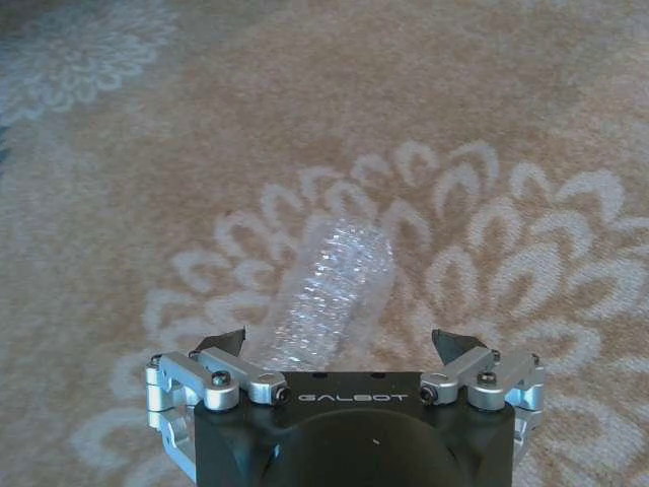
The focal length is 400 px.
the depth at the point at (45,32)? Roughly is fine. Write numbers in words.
Sixty-two centimetres.
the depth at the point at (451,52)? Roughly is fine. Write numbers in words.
Forty-four centimetres.
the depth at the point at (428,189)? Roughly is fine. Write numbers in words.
Thirty-four centimetres.
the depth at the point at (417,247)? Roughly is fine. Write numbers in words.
Thirty centimetres.
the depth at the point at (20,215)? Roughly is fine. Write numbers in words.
Thirty-eight centimetres.
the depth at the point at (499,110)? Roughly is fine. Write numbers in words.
Thirty-eight centimetres.
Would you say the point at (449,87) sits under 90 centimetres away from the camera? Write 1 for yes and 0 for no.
1
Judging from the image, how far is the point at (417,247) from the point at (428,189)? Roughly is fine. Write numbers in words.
Six centimetres.
